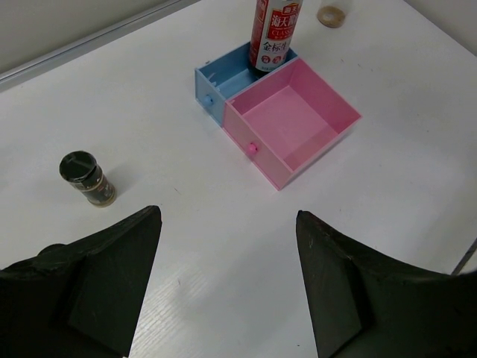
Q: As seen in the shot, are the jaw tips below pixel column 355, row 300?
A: No
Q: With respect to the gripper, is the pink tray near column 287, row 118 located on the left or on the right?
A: Right
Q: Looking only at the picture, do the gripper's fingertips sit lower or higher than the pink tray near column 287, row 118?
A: Lower
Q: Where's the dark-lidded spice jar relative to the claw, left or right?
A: Left
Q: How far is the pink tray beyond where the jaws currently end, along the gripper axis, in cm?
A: 34.5 cm
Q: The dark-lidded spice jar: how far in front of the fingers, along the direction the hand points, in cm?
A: 14.3 cm
